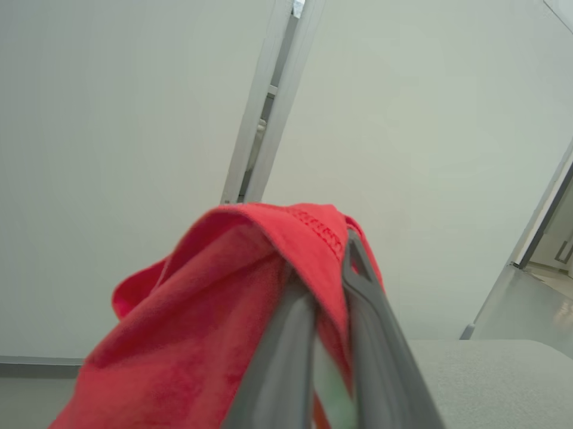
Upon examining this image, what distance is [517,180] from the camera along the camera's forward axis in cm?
85.8

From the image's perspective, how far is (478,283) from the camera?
100.0 centimetres

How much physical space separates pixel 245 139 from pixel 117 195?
27.0 centimetres

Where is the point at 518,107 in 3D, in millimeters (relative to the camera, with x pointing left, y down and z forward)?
(-668, -311, 755)

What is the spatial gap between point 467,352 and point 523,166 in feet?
2.113

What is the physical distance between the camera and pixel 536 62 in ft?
2.339

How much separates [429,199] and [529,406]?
516 mm

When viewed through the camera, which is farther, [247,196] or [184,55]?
[247,196]

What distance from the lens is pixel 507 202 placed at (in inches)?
34.80

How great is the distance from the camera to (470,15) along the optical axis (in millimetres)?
623

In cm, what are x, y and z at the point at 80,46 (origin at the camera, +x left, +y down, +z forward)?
(33.6, -27.5, 50.2)

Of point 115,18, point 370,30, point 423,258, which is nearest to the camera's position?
point 115,18

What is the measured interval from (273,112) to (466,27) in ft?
1.668

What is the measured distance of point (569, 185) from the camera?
127.61 inches

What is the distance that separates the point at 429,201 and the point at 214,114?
61.1cm

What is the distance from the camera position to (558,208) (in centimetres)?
334.3

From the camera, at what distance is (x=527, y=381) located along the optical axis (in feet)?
1.750

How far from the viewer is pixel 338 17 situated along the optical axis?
1.863 ft

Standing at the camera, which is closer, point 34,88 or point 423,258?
point 34,88

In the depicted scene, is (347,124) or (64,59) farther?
(347,124)

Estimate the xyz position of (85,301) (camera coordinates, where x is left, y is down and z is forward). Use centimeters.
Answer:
(42.4, 18.5, 66.1)

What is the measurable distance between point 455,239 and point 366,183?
40.6 cm

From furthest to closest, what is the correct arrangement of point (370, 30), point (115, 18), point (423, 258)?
point (423, 258)
point (370, 30)
point (115, 18)
